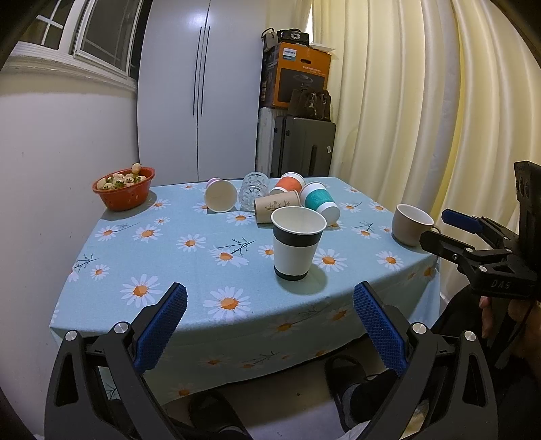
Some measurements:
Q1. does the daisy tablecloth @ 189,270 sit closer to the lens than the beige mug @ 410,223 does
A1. yep

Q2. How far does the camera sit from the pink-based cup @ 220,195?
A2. approximately 45.6 cm

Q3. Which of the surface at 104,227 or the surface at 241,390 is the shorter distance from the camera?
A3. the surface at 104,227

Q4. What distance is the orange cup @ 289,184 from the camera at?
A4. approximately 50.2 cm

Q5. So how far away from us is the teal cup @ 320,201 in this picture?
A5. approximately 43.6 cm

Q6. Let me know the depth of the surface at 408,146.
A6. approximately 86.3 cm

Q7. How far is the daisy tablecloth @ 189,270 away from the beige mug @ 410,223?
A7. approximately 43.2 cm

